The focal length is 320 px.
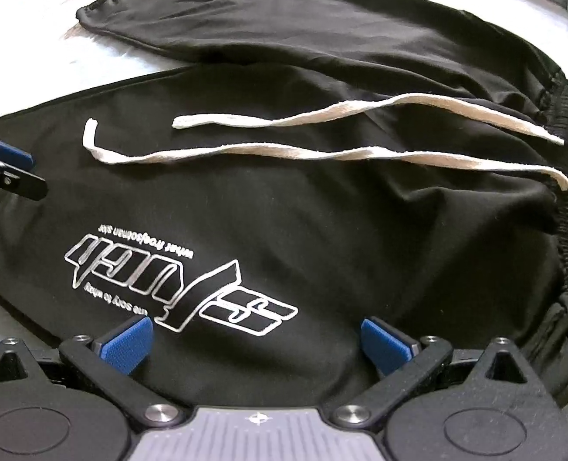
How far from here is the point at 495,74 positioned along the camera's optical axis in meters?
0.22

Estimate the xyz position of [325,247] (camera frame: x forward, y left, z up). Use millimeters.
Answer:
(162, -21, -8)

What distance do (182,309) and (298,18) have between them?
0.33 meters

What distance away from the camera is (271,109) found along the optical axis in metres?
0.22

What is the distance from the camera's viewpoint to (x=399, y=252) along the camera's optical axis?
6.06 inches

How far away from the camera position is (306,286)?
155 mm

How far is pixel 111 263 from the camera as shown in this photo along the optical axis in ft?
0.57

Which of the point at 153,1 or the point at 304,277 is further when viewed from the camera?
the point at 153,1

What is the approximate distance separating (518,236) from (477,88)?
13.1 cm

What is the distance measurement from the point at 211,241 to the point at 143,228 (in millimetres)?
47

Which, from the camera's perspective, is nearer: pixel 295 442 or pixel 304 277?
pixel 295 442

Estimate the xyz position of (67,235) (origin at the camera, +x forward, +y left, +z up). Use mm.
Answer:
(192, 150, -2)

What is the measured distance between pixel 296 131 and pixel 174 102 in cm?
11.9

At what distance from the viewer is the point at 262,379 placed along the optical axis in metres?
0.13

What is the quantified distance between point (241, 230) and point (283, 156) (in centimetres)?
5.3

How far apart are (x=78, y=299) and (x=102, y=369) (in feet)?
0.41

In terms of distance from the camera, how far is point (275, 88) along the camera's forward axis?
0.728 feet

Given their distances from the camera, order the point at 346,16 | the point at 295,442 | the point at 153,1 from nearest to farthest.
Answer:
1. the point at 295,442
2. the point at 346,16
3. the point at 153,1

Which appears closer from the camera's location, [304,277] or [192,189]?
[304,277]

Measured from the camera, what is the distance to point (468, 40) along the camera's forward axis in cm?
24.0

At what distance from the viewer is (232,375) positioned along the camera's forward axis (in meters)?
0.14

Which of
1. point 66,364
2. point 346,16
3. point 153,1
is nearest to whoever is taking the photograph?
point 66,364

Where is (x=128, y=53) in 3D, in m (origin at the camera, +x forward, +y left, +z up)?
(0.340, 0.194, 0.231)
